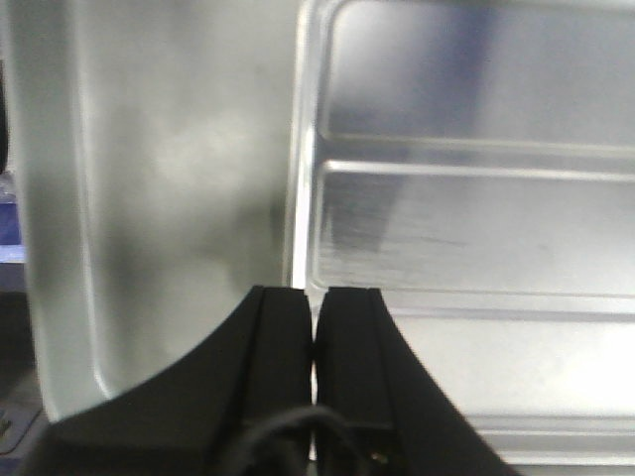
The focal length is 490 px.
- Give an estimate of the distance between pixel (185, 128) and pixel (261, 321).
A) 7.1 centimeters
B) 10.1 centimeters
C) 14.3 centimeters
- A)
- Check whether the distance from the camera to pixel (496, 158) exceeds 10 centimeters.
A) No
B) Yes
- B)
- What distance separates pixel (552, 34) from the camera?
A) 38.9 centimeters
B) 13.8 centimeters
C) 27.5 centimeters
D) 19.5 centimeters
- B)
